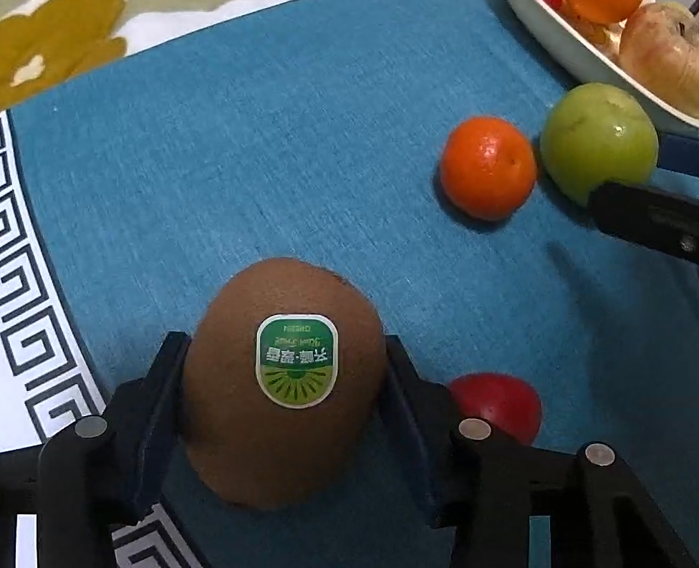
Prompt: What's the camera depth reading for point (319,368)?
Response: Approximately 3.7 inches

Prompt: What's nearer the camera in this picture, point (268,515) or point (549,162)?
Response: Point (268,515)

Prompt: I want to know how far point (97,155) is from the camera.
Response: Approximately 5.5 inches

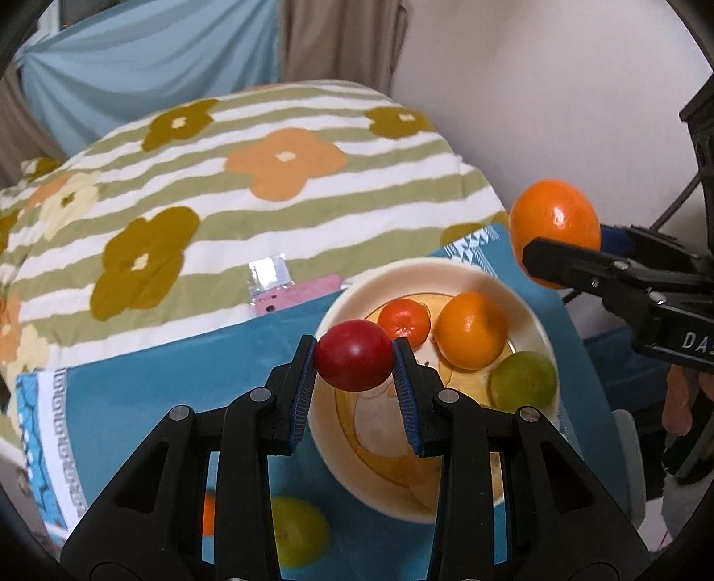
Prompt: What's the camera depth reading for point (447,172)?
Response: Approximately 24.2 inches

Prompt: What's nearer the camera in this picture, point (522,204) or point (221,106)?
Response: Point (522,204)

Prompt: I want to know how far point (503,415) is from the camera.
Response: Approximately 2.7 inches

